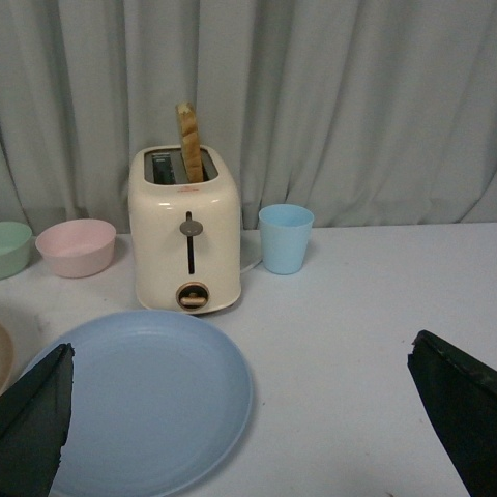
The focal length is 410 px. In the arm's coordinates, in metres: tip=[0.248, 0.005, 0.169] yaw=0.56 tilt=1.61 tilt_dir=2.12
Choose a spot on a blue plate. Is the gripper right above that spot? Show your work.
Blue plate: pixel (163, 392)
Going straight down, the gripper lands: below the picture
Error right in the picture ~ -0.044 m
Error up in the picture ~ 0.221 m
Picture right, in the arm's axes = (cos(yaw), sin(yaw)) = (cos(0.56), sin(0.56)) = (0.847, 0.531)
Picture up, in the arm's axes = (-sin(yaw), cos(yaw)) = (-0.531, 0.847)
Move = error right * picture right + error up * picture up = -0.044 * (0.847, 0.531) + 0.221 * (-0.531, 0.847) = (-0.155, 0.164) m
Goal = tip + move = (0.248, 0.005) + (-0.155, 0.164) = (0.093, 0.169) m
Distance to move = sqrt((-0.155)**2 + 0.164**2) = 0.226 m
Lined up (within 0.02 m)? 0.226 >= 0.02, so no
